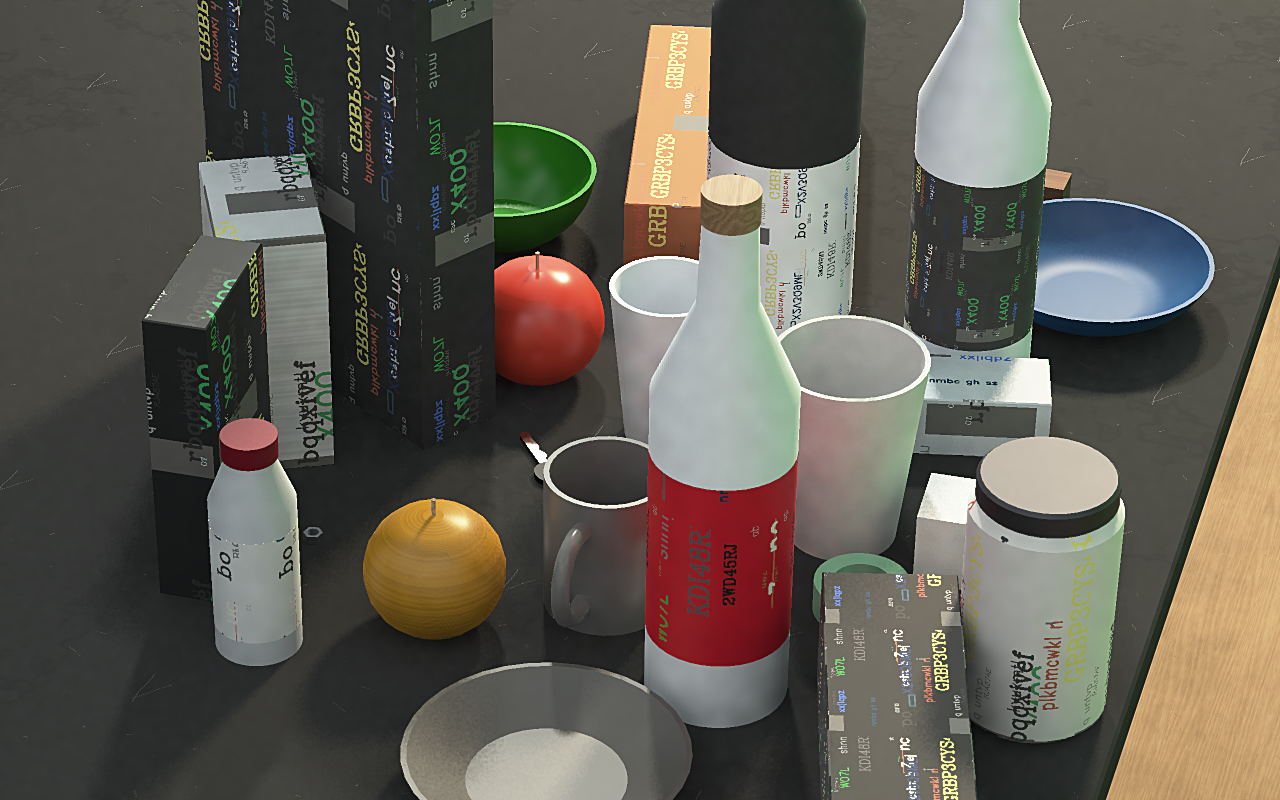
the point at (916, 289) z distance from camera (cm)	218
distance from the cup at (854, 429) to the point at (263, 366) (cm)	32
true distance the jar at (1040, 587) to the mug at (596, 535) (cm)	25
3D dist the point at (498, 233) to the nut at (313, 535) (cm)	30
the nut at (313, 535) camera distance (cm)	209
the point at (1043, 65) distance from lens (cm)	257
